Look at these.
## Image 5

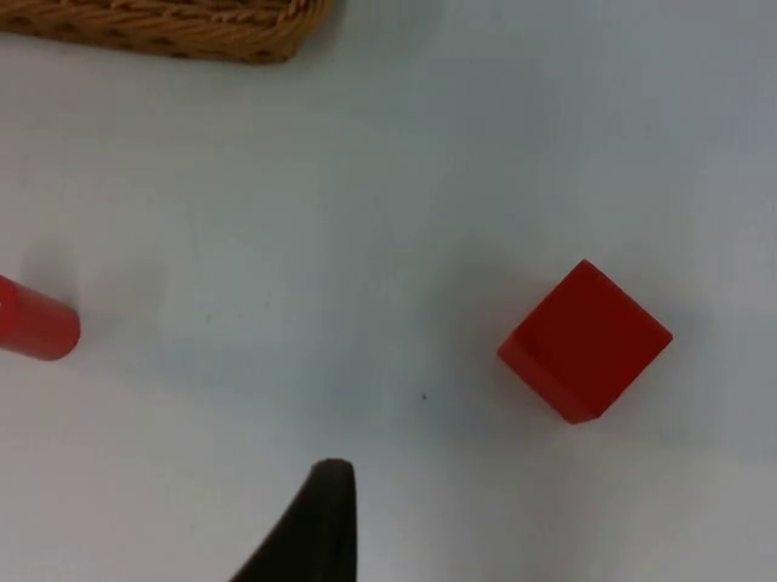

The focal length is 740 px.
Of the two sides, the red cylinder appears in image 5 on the left.
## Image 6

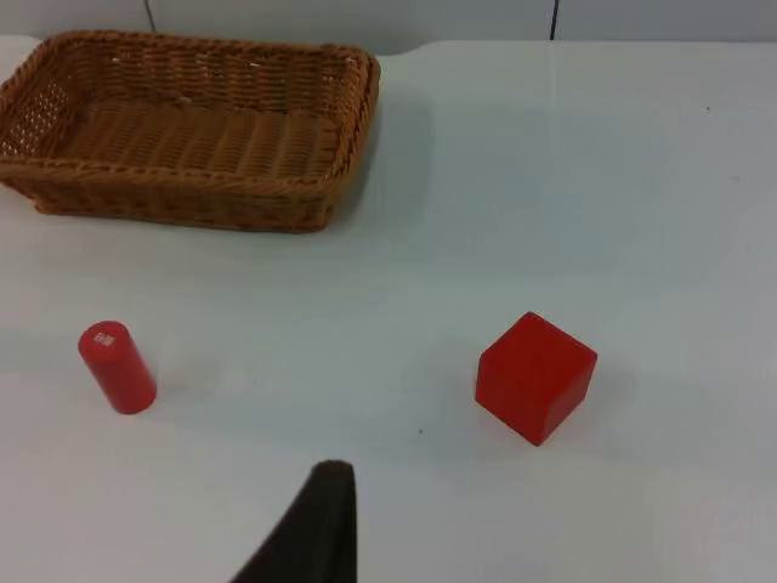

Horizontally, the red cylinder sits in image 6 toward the left.
